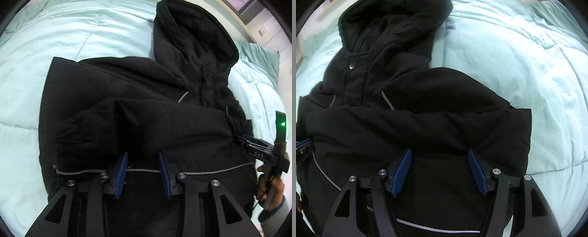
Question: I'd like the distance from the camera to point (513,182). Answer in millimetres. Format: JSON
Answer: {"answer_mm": 63}

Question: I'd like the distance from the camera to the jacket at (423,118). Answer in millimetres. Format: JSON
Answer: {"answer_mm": 103}

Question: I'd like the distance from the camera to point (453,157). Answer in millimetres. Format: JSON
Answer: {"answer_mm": 109}

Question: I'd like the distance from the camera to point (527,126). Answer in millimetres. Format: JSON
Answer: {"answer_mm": 98}

